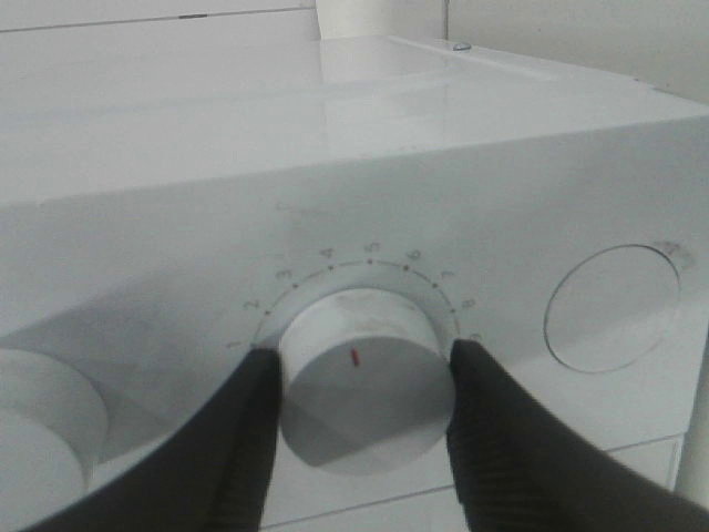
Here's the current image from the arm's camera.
The surface at (123, 279) appears at a camera distance of 108 millimetres.
The segment joining the surface at (647, 315) and the surface at (123, 279) has a length of 115 millimetres.
Seen from the camera, the surface at (647, 315) lies at a depth of 130 millimetres.
Of the surface at (349, 300) and the surface at (299, 26), the one with the larger depth is the surface at (299, 26).
Out of the surface at (594, 508) and the surface at (492, 237), the one further from the camera is the surface at (492, 237).
The photo places the surface at (268, 473) at a depth of 106 millimetres.
The surface at (299, 26) and the surface at (349, 300) sit about 681 millimetres from each other.
